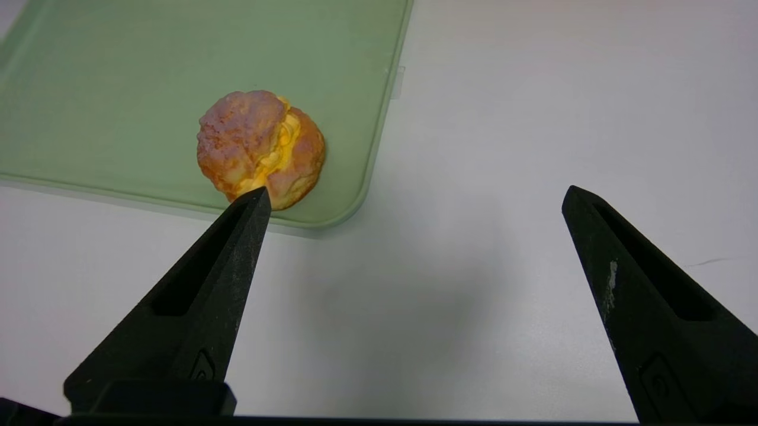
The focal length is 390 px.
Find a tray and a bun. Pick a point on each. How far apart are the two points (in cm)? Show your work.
Tray: pixel (119, 68), depth: about 33.2 cm
Bun: pixel (262, 148), depth: about 21.9 cm
Difference in the image plane: about 18.4 cm
Depth difference = 33.2 - 21.9 = 11.3 cm
Total distance = sqrt(difference in the image plane^2 + depth difference^2) = sqrt(18.4^2 + 11.3^2) = 21.6 cm
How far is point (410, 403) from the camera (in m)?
0.21
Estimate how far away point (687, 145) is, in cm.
23.3
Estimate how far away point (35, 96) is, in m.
0.34
